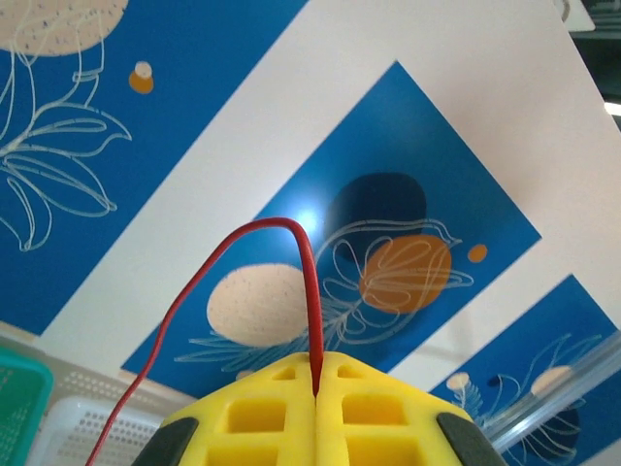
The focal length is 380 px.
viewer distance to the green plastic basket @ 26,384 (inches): 20.7
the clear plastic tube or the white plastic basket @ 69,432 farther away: clear plastic tube
